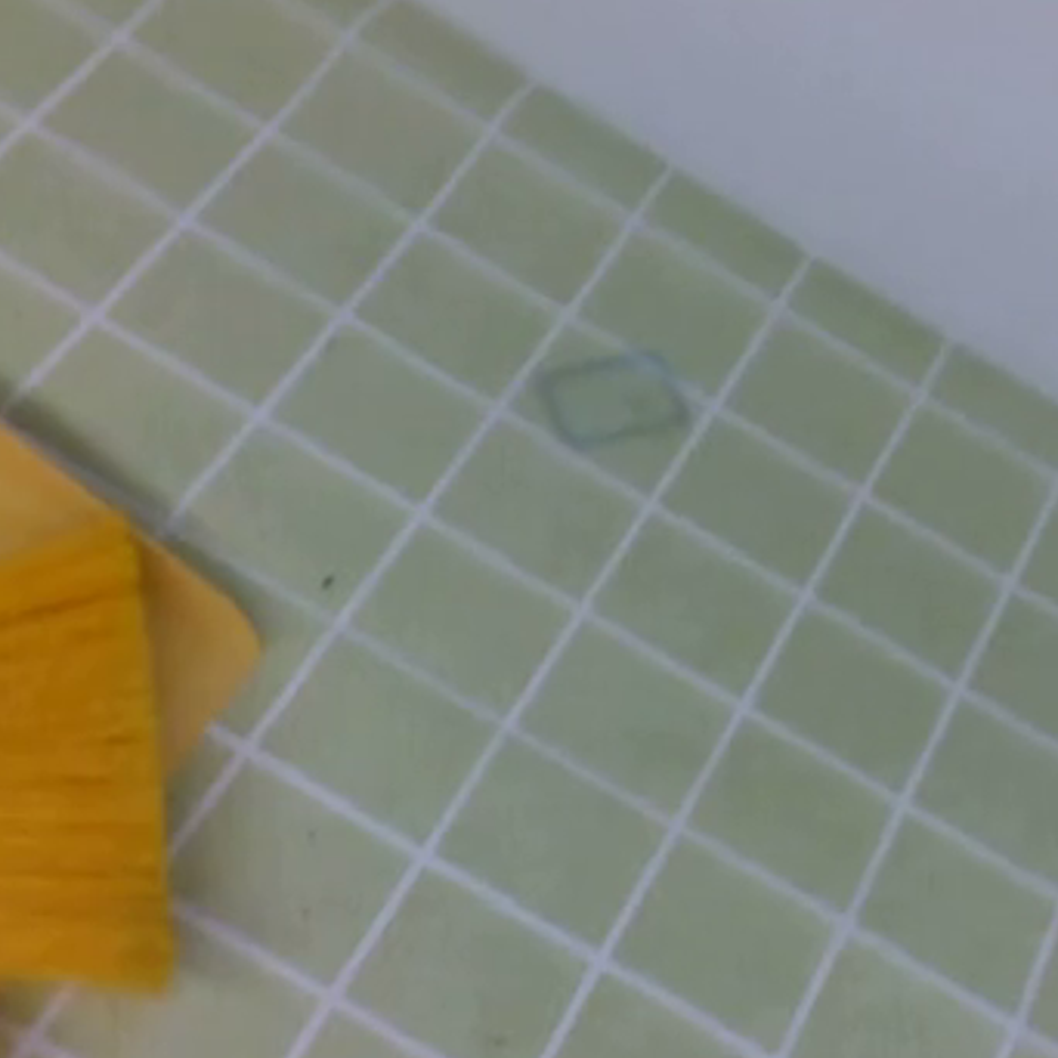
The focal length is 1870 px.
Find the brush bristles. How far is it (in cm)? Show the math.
Position in the image: (41, 796)
Endpoints: (29, 548), (46, 981)
Apparent span = sqrt((46 - 29)^2 + (981 - 548)^2) = 433 px
Real span ≈ 10.6 cm
Distance = focal length * real span / apparent span = 1870 * 10.6 / 433 = 45.8 cm
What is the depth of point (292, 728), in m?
0.452
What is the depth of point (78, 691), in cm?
43.7
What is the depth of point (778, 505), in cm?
52.8
